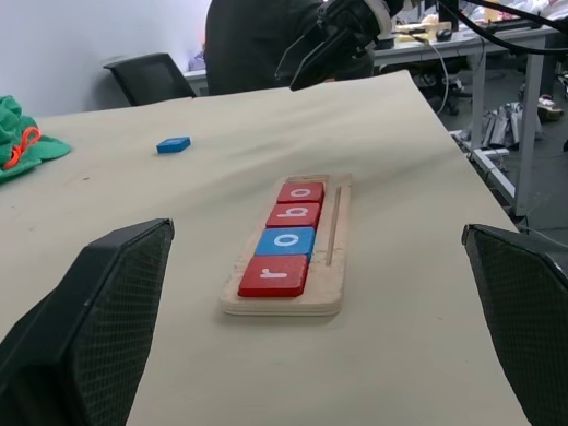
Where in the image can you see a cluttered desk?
(465, 37)

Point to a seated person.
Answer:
[259, 16]

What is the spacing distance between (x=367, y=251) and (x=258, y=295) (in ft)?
0.24

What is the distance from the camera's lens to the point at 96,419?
6.3 cm

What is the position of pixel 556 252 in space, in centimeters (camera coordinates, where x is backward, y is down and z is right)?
(-7.2, 0.7, 4.6)

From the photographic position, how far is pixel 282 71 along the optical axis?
41.9 cm

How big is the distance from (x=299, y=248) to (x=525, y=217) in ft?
5.47

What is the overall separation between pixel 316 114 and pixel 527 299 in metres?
0.48

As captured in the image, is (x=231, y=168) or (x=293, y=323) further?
(x=231, y=168)

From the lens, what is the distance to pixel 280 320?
200 millimetres

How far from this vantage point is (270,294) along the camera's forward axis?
0.671ft

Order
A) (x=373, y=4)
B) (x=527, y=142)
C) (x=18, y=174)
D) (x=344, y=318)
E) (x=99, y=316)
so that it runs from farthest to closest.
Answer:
(x=527, y=142) → (x=18, y=174) → (x=373, y=4) → (x=344, y=318) → (x=99, y=316)

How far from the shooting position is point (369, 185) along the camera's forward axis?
1.086 ft

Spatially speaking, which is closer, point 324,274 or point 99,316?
point 99,316

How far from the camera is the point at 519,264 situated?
0.254ft

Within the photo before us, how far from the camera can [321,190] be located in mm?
304

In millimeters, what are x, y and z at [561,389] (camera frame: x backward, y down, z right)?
(-65, 27, 43)

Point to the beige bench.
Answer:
[400,307]

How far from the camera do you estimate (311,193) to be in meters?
0.30

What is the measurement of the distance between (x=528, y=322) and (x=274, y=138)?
0.41 m

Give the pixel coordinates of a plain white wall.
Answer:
(62,11)
